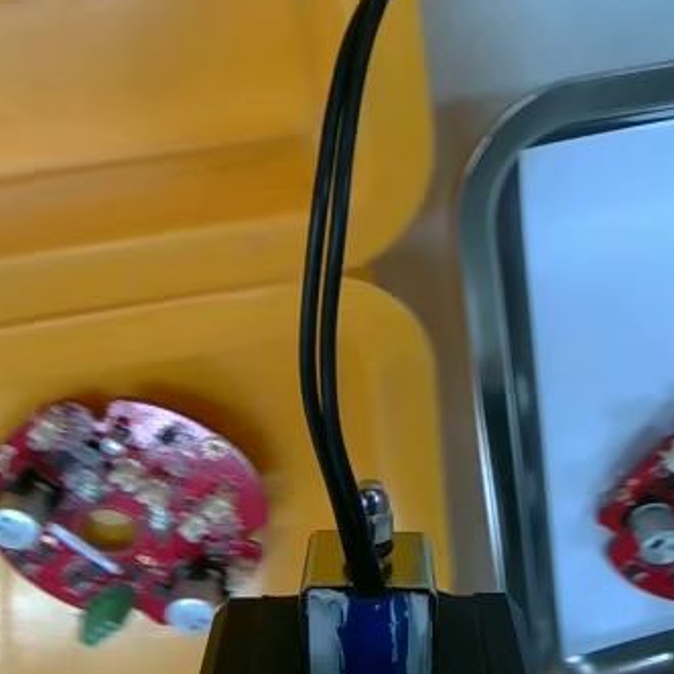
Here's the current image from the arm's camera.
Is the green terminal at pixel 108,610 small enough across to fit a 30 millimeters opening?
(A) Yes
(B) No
A
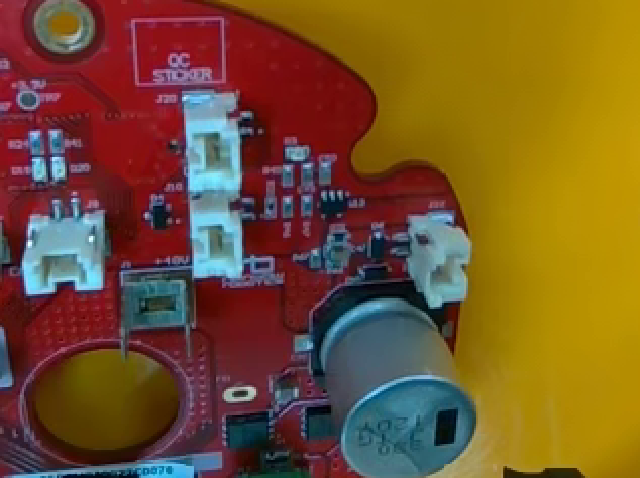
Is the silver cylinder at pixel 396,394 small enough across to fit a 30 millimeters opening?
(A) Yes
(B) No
A
